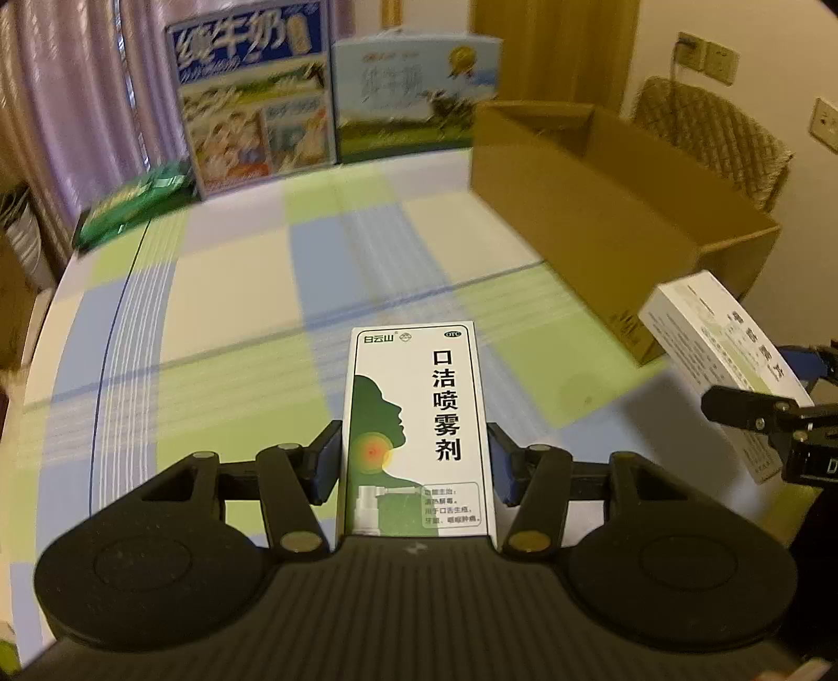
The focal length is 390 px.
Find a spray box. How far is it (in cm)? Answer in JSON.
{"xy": [418, 419], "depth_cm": 14.3}
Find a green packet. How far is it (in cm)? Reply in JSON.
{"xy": [131, 205], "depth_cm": 43.4}
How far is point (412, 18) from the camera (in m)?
0.731
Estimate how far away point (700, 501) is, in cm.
6.1
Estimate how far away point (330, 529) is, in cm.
22.2
